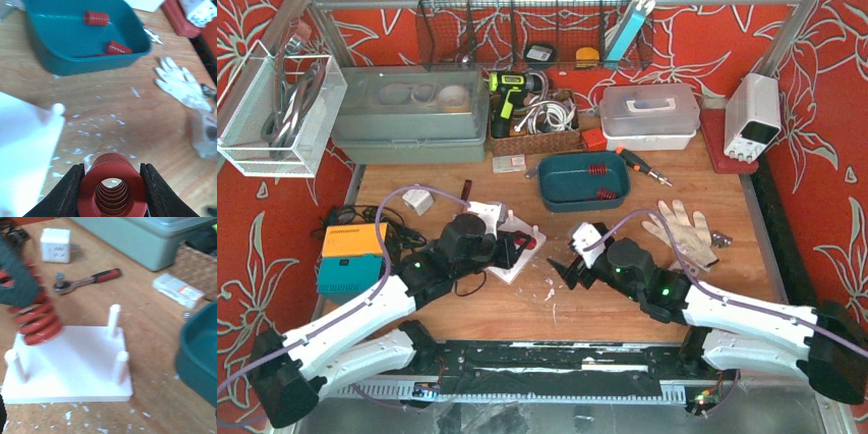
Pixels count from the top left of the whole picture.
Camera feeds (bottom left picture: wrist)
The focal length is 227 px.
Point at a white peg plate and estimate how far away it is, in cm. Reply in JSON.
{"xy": [73, 375], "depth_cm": 29.4}
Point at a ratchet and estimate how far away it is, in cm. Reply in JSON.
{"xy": [87, 280], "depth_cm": 45.3}
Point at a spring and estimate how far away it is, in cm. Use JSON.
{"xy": [36, 319], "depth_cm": 14.1}
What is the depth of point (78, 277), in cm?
47.5
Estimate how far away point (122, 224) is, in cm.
50.4
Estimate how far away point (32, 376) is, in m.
0.287
